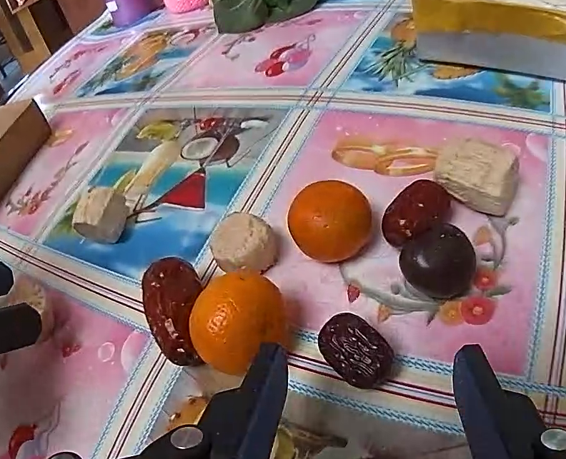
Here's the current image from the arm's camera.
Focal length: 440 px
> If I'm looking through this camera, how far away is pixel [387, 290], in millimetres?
162 mm
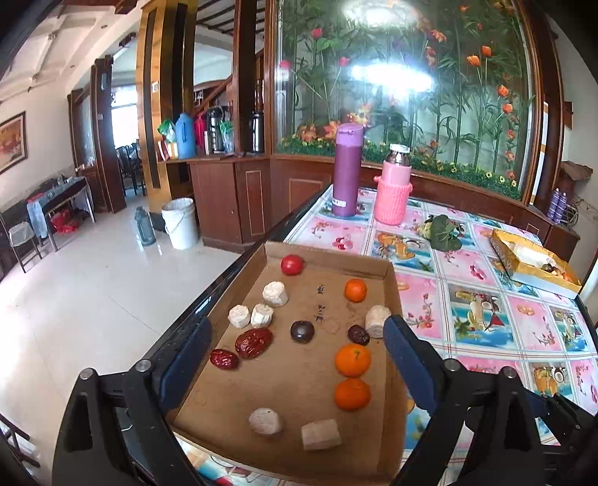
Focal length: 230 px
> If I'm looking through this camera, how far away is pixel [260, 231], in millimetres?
1713 mm
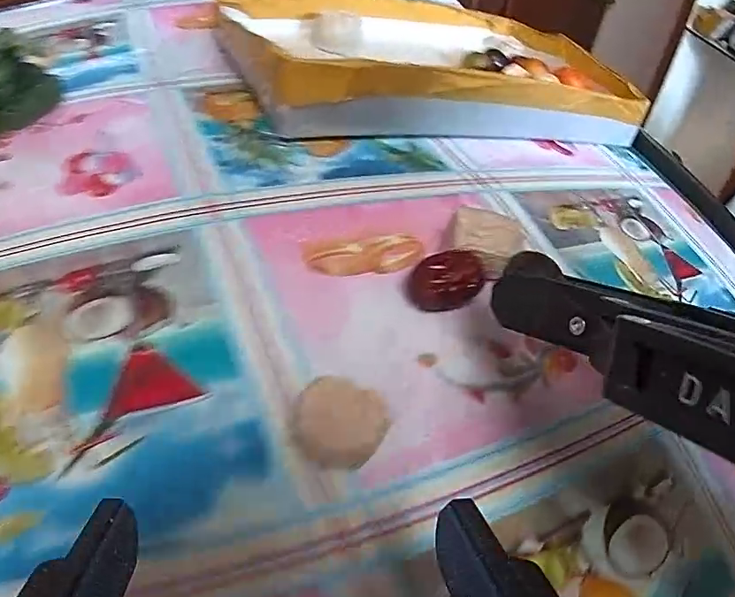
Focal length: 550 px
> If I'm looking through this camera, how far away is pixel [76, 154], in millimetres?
247 mm
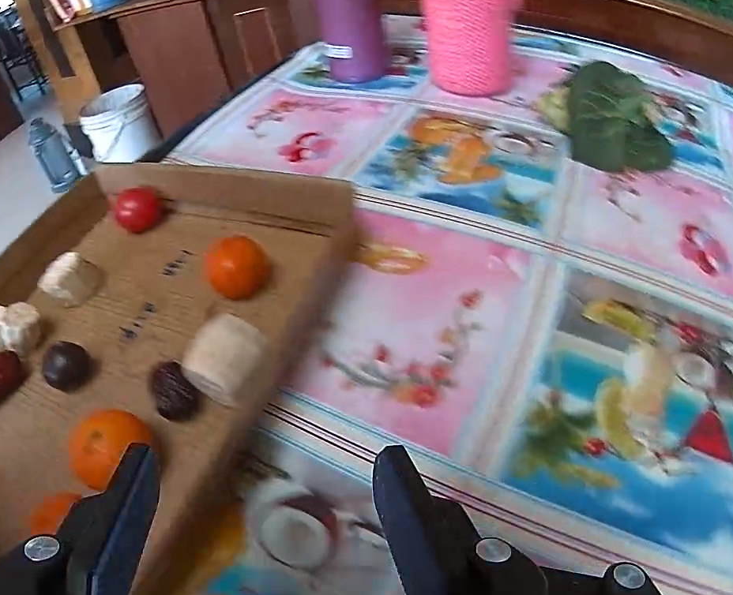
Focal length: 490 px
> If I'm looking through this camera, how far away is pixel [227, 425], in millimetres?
159 mm
